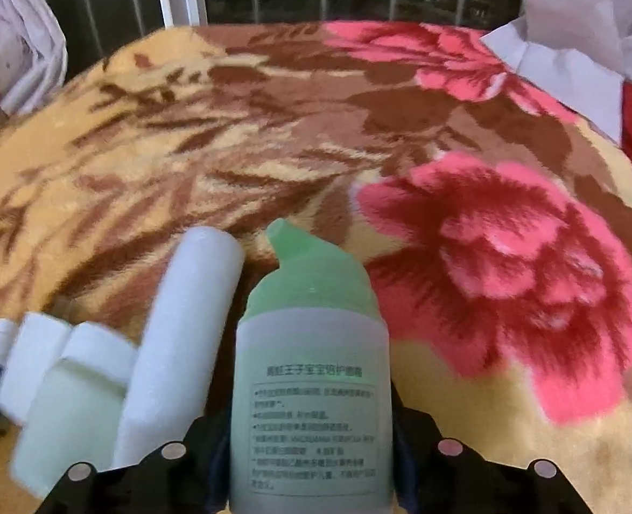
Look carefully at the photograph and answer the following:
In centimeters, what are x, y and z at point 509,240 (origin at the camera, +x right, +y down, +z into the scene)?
(10.4, -1.3, 15.8)

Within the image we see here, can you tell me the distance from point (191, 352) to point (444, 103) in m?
0.270

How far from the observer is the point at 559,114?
0.252 metres

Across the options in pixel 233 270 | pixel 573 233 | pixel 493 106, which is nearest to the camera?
pixel 233 270

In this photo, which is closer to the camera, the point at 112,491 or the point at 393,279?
the point at 112,491

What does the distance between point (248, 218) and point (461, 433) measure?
0.138m

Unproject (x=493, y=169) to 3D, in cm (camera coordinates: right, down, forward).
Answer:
(11.7, -6.2, 19.4)

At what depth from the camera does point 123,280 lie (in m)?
0.144

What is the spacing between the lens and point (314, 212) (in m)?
0.168

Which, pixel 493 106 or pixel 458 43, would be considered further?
pixel 458 43

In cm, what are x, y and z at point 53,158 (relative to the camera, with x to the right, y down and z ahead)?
(-23.7, -10.1, 22.4)

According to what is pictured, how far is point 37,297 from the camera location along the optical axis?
0.139 meters

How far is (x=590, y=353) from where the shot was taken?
0.120 m

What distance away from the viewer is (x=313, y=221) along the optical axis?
0.164 metres

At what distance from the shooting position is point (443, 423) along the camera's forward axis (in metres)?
0.108

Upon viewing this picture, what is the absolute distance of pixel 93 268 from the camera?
0.485 ft

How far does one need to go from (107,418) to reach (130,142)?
21.1 cm

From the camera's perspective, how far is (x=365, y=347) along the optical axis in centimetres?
8.2

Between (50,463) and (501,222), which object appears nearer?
(50,463)

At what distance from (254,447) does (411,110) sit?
9.99 inches

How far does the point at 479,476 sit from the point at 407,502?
0.018 metres

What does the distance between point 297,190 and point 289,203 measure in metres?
0.011

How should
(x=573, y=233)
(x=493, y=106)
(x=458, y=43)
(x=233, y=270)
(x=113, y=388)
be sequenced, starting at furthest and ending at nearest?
(x=458, y=43), (x=493, y=106), (x=573, y=233), (x=233, y=270), (x=113, y=388)
